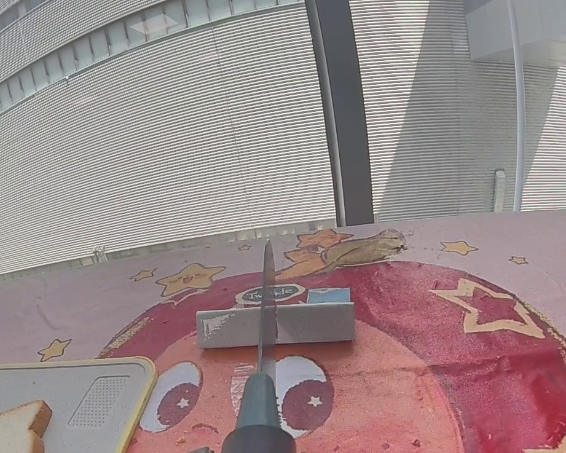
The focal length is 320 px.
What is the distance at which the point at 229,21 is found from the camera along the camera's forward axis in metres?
0.70

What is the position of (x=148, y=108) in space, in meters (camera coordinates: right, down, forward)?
(-0.328, -0.306, 0.765)

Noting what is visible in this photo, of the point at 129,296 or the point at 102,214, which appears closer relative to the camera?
the point at 129,296

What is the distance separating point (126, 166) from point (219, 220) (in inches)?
11.46

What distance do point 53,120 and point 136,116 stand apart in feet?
0.89

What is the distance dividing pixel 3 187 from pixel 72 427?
1086 mm

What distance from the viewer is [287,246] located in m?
0.40

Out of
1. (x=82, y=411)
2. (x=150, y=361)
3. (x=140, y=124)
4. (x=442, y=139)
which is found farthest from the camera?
(x=140, y=124)

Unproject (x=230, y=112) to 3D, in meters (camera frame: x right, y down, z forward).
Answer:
(-0.121, -0.273, 0.760)

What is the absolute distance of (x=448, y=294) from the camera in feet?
0.80

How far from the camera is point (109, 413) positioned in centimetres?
16.1

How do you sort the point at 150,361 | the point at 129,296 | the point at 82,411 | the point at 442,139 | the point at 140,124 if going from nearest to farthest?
1. the point at 82,411
2. the point at 150,361
3. the point at 129,296
4. the point at 442,139
5. the point at 140,124

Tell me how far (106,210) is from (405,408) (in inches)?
36.34

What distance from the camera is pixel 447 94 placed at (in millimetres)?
650

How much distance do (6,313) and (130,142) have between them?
1.825ft

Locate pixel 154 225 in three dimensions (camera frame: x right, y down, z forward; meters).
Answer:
(-0.354, -0.007, 0.860)

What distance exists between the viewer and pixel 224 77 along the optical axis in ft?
2.41

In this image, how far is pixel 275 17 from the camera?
0.69 m

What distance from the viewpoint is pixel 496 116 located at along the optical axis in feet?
2.14

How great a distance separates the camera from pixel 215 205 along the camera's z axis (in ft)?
2.73

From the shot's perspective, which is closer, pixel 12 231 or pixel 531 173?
pixel 531 173

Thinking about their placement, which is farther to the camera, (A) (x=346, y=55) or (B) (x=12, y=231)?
(B) (x=12, y=231)

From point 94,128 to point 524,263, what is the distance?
941 mm
